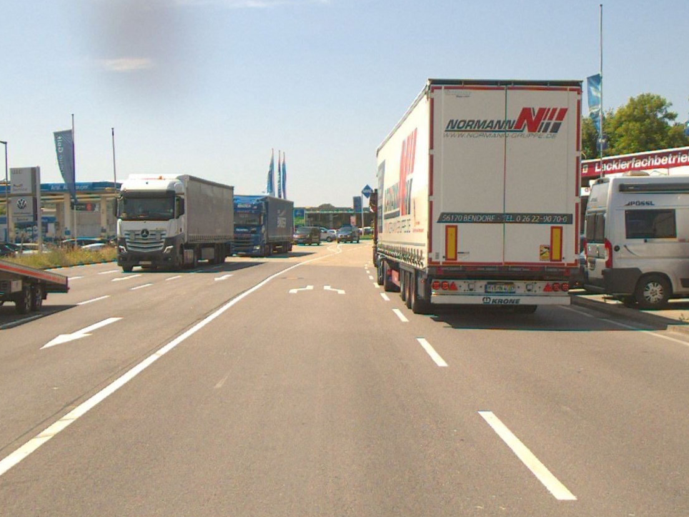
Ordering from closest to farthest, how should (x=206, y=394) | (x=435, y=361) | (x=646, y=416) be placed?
(x=646, y=416)
(x=206, y=394)
(x=435, y=361)

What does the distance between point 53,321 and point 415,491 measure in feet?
43.7

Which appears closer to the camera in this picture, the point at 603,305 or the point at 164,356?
the point at 164,356

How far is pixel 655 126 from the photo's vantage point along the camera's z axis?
78868mm

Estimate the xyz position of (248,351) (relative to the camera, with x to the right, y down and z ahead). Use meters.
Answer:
(-1.24, 1.16, 13.15)

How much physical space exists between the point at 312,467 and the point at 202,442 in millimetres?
1078

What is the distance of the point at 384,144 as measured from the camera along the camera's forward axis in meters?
27.2

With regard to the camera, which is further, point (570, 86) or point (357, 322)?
point (357, 322)

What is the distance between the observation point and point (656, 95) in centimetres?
7826

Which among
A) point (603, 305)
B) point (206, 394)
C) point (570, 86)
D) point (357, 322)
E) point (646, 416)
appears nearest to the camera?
point (646, 416)

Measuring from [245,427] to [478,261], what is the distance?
880cm

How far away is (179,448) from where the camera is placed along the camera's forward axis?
23.8ft

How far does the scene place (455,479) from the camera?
6.46m

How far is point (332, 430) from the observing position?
8.04 m

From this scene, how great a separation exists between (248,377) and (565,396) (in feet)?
10.7

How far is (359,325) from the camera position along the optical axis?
17.2 meters

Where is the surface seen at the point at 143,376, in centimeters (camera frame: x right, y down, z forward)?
(-212, 119, 1064)

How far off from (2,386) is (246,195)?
6027 cm

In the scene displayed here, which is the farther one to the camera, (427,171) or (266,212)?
(266,212)

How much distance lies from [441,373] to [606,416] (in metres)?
2.90

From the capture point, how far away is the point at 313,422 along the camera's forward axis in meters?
8.39

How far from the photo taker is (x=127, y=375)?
10.7 m

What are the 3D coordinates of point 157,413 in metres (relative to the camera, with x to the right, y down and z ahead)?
(-1.58, 1.25, 8.52)
